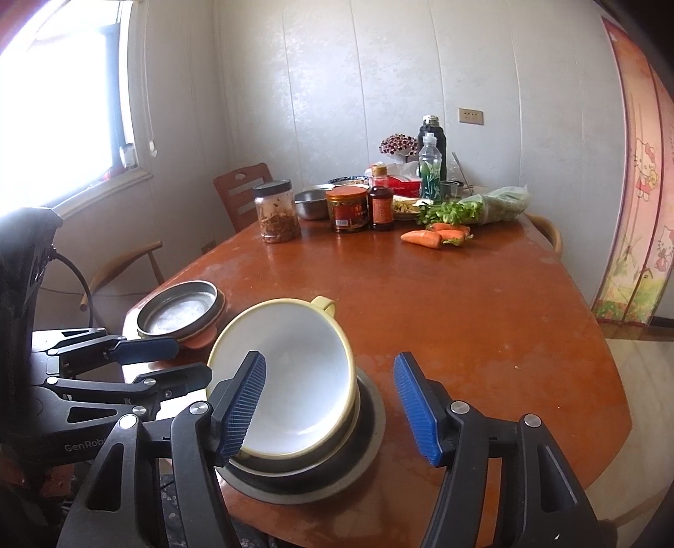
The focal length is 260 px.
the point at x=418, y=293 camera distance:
0.374 metres
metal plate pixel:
x=179, y=310
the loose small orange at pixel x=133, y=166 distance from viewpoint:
No loose small orange visible
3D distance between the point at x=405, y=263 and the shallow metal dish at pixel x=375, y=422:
0.333 metres
